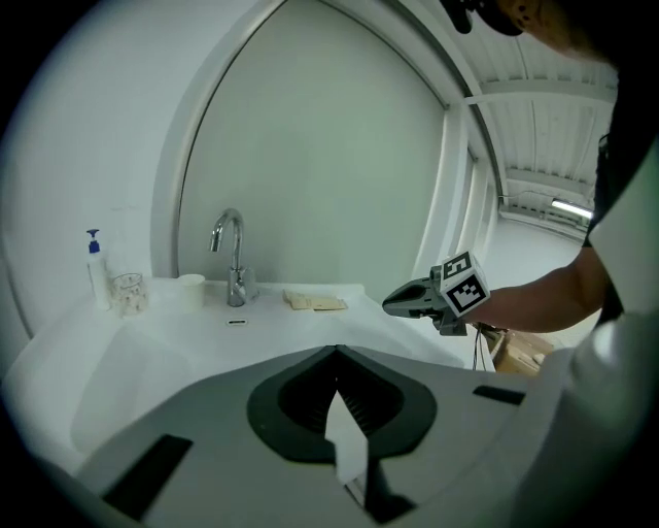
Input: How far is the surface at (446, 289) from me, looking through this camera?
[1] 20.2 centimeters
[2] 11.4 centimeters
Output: 1
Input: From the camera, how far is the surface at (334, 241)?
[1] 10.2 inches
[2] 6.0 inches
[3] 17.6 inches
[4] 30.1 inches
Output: 4
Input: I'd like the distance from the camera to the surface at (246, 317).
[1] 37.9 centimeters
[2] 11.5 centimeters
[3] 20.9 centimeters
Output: 1
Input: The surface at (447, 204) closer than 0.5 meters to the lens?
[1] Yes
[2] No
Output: 2
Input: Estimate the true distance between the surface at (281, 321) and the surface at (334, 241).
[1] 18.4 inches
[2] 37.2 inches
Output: 1
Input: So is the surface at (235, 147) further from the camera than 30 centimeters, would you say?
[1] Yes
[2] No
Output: 1
